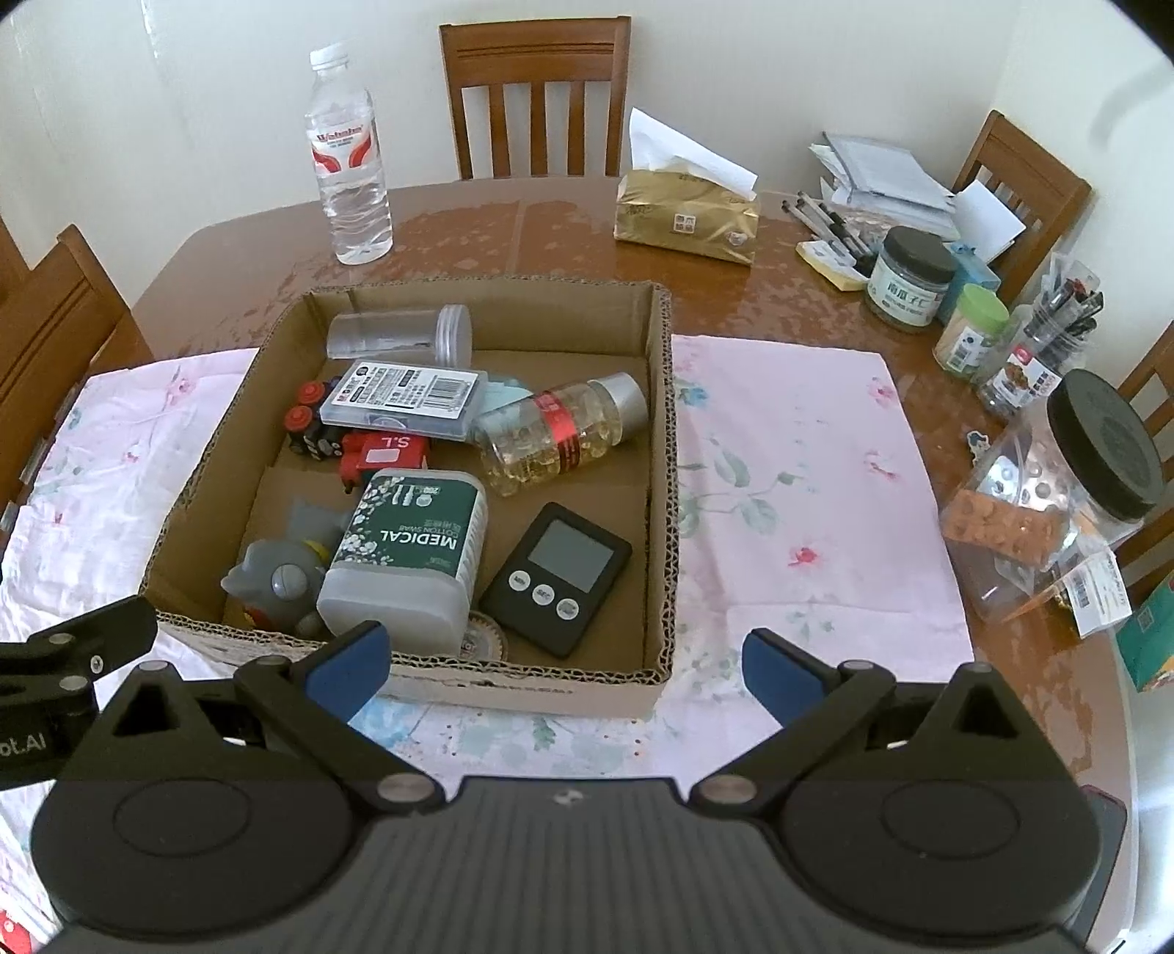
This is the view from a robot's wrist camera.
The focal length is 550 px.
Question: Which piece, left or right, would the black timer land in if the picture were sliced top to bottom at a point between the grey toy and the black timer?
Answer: right

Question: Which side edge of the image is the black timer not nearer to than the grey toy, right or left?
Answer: left

